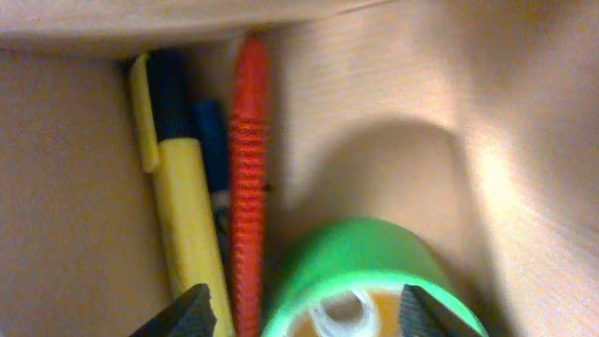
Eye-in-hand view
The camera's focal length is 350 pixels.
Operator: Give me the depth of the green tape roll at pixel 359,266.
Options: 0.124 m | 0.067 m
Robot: 0.124 m
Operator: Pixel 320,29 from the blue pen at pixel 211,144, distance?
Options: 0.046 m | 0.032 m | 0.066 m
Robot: 0.066 m
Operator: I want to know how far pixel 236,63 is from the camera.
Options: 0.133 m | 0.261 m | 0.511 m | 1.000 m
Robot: 0.133 m
